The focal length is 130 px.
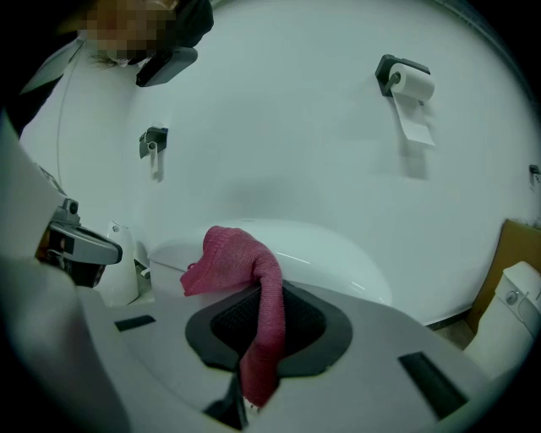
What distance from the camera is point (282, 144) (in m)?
0.354

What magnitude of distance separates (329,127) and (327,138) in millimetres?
35

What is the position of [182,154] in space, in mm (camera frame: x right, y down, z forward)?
(-420, -294, 493)

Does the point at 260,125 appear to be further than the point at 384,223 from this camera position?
Yes

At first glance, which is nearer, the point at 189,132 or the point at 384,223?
the point at 384,223

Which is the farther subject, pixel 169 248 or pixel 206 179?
pixel 206 179

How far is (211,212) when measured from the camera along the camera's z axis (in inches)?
19.21

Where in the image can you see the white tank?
(337, 254)

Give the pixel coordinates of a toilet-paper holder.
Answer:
(385, 67)

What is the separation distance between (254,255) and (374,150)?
406mm

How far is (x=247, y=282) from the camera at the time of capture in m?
0.103

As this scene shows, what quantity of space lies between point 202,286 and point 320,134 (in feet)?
1.386

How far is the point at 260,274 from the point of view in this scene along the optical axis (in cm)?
9.6

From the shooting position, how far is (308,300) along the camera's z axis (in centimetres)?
6.8

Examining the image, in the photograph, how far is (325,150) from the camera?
320 millimetres

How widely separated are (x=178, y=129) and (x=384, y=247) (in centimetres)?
97.5

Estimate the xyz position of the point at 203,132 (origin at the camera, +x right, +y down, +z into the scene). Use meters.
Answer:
(-0.283, -0.351, 0.435)

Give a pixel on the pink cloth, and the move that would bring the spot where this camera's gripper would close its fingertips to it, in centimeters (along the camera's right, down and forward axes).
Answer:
[246, 263], offset (-1.4, -1.4, -0.5)

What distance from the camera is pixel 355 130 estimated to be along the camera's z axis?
280 millimetres

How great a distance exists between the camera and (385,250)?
30.8 centimetres
